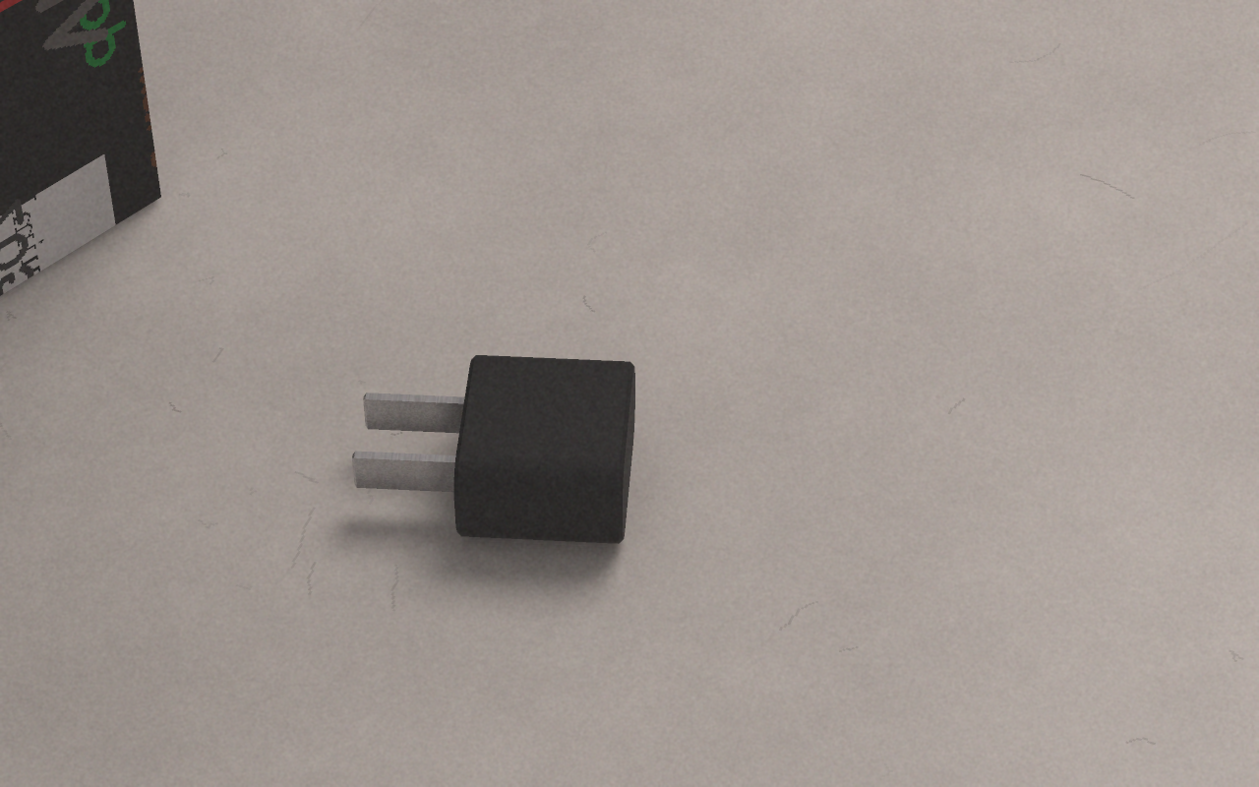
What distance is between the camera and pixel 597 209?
1.684 feet

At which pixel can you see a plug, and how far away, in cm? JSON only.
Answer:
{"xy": [519, 448], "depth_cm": 44.9}

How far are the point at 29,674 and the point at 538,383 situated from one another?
0.086 m

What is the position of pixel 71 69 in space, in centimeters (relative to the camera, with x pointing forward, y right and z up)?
(48.4, -8.9, 5.2)

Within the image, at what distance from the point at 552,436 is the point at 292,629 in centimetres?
4.7

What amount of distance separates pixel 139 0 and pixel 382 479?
0.463 feet

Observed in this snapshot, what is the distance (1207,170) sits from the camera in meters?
0.520

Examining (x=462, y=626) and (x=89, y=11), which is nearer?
(x=462, y=626)

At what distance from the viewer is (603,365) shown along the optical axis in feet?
1.515

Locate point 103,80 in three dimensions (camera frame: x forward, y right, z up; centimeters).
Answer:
(49.0, -8.5, 5.1)

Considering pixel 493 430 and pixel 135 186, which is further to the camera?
pixel 135 186

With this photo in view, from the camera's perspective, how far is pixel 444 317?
19.44 inches

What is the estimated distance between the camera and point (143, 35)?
54.9 cm

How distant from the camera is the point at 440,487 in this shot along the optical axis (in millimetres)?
457

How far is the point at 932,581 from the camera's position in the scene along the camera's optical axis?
17.75 inches

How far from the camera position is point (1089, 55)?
544 mm

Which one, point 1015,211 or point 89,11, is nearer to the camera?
point 89,11

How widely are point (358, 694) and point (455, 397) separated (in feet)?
0.172
